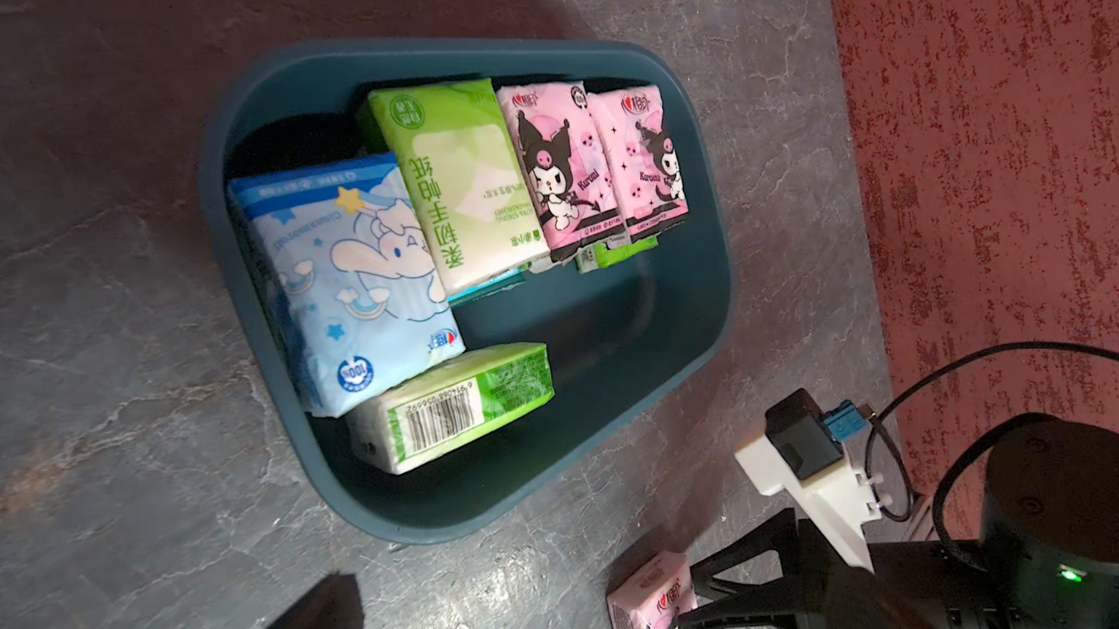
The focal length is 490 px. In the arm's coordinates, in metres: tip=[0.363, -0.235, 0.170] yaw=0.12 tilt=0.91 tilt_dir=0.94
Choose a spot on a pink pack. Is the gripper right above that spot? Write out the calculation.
Pink pack: at (544, 108)
Spot straight below the gripper: (411, 510)
Error right in the picture ≈ 0.053 m
Error up in the picture ≈ 0.155 m
Picture right, in the arm's axes = (cos(yaw), sin(yaw)) = (cos(0.12), sin(0.12)) = (0.993, 0.120)
Picture up, in the arm's axes = (-sin(yaw), cos(yaw)) = (-0.120, 0.993)
Move = error right × picture right + error up × picture up = 0.053 × (0.993, 0.120) + 0.155 × (-0.120, 0.993) = (0.034, 0.160) m
Goal = tip + move = (0.363, -0.235) + (0.034, 0.160) = (0.397, -0.075) m
Length of the move = √(0.034² + 0.160²) = 0.164 m
Lined up (within 0.02 m)? 0.164 ≥ 0.02, so no
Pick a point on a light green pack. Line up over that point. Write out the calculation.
Light green pack: at (442, 124)
Spot straight below the gripper: (411, 510)
Error right in the picture ≈ 0.007 m
Error up in the picture ≈ 0.132 m
Picture right, in the arm's axes = (cos(yaw), sin(yaw)) = (cos(0.12), sin(0.12)) = (0.993, 0.120)
Picture up, in the arm's axes = (-sin(yaw), cos(yaw)) = (-0.120, 0.993)
Move = error right × picture right + error up × picture up = 0.007 × (0.993, 0.120) + 0.132 × (-0.120, 0.993) = (-0.009, 0.132) m
Goal = tip + move = (0.363, -0.235) + (-0.009, 0.132) = (0.354, -0.103) m
Length of the move = √((-0.009)² + 0.132²) = 0.132 m
Already lined up (within 0.02 m)? 0.132 ≥ 0.02, so no
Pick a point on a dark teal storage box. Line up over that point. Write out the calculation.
Dark teal storage box: at (632, 324)
Spot straight below the gripper: (411, 510)
Error right in the picture ≈ 0.165 m
Error up in the picture ≈ 0.078 m
Picture right, in the arm's axes = (cos(yaw), sin(yaw)) = (cos(0.12), sin(0.12)) = (0.993, 0.120)
Picture up, in the arm's axes = (-sin(yaw), cos(yaw)) = (-0.120, 0.993)
Move = error right × picture right + error up × picture up = 0.165 × (0.993, 0.120) + 0.078 × (-0.120, 0.993) = (0.154, 0.097) m
Goal = tip + move = (0.363, -0.235) + (0.154, 0.097) = (0.517, -0.138) m
Length of the move = √(0.154² + 0.097²) = 0.182 m
Already lined up (within 0.02 m)? 0.182 ≥ 0.02, so no
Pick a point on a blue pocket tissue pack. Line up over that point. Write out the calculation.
Blue pocket tissue pack: at (355, 294)
Spot straight below the gripper: (411, 510)
Error right in the picture ≈ -0.021 m
Error up in the picture ≈ 0.066 m
Picture right, in the arm's axes = (cos(yaw), sin(yaw)) = (cos(0.12), sin(0.12)) = (0.993, 0.120)
Picture up, in the arm's axes = (-sin(yaw), cos(yaw)) = (-0.120, 0.993)
Move = error right × picture right + error up × picture up = -0.021 × (0.993, 0.120) + 0.066 × (-0.120, 0.993) = (-0.029, 0.063) m
Goal = tip + move = (0.363, -0.235) + (-0.029, 0.063) = (0.334, -0.172) m
Length of the move = √((-0.029)² + 0.063²) = 0.069 m
Already lined up (within 0.02 m)? 0.069 ≥ 0.02, so no
